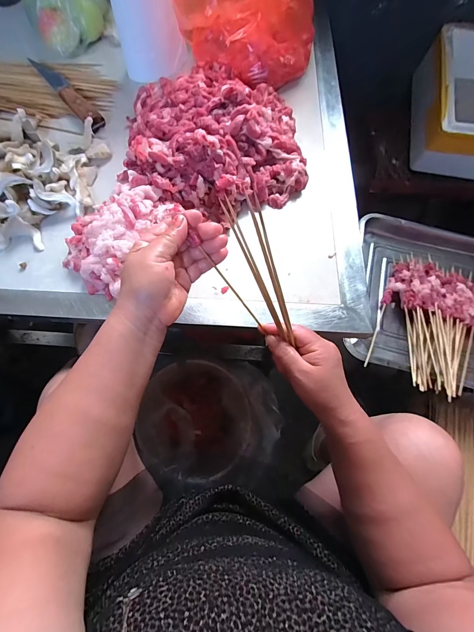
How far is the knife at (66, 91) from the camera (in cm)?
52.4
